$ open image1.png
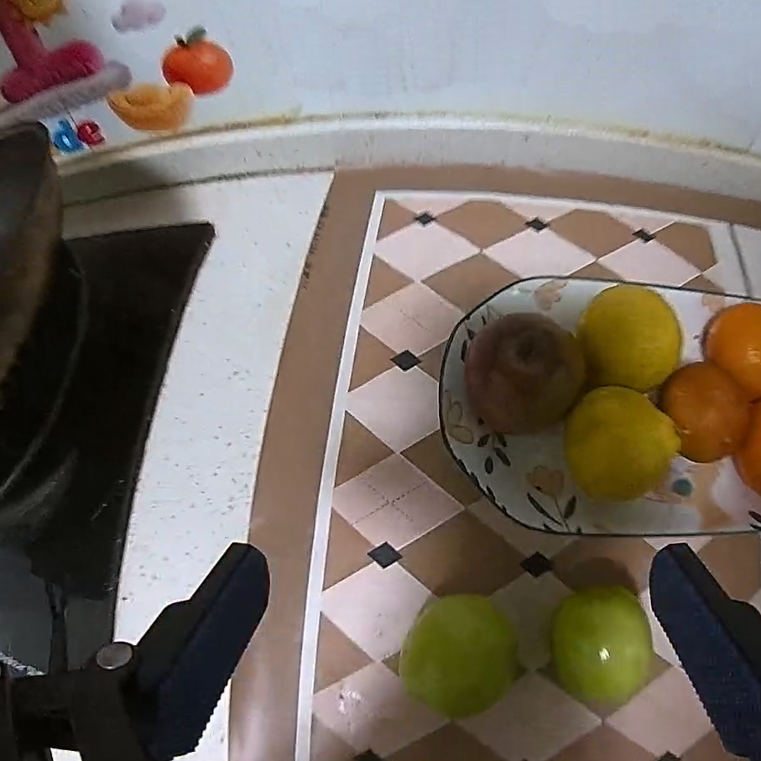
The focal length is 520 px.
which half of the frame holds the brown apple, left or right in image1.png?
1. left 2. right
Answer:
2. right
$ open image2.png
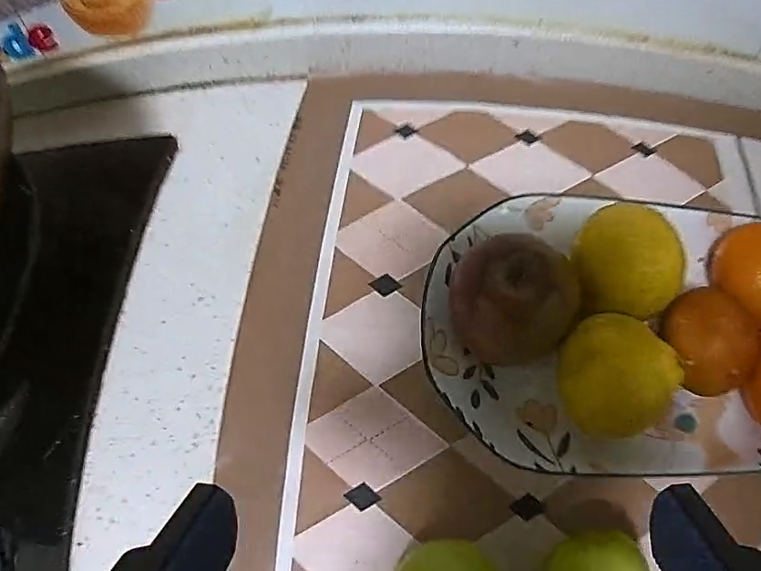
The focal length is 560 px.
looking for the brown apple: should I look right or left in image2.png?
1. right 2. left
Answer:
1. right
